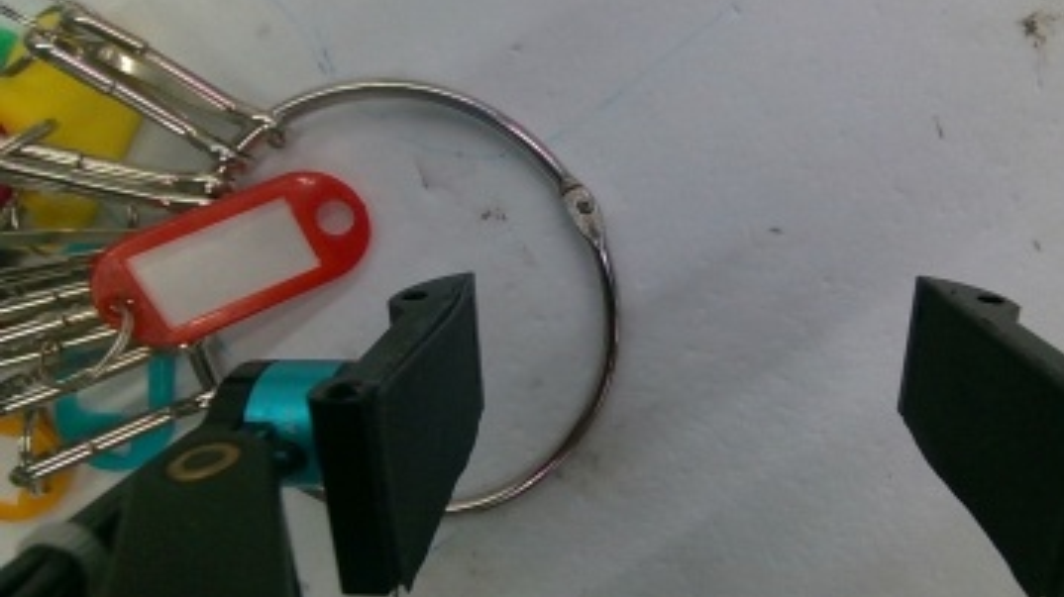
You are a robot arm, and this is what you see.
- Judging by the image, how wide do you think the red tag at pixel [248, 250] is (cm)? Answer in JSON.
- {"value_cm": 2.1}
